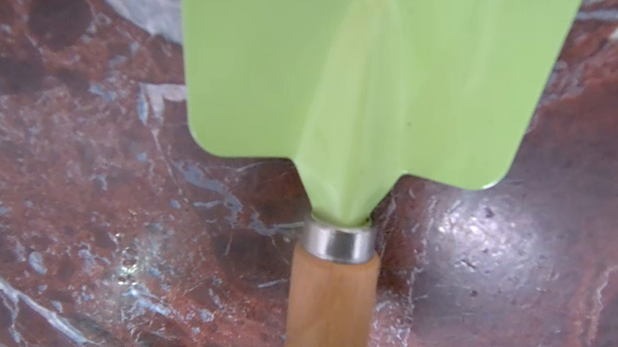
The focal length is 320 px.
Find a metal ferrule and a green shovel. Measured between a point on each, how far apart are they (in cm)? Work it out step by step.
Metal ferrule: at (339, 244), depth ≈ 7.2 cm
Green shovel: at (377, 31), depth ≈ 6.3 cm
Gap in the image plane ≈ 4.2 cm
Depth gap = 7.2 − 6.3 = 0.9 cm
Total distance = √(gap in the image plane² + depth gap²) = √(4.2² + 0.9²) = 4.3 cm
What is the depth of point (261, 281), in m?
0.10
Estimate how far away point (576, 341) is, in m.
0.10
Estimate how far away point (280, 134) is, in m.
0.07
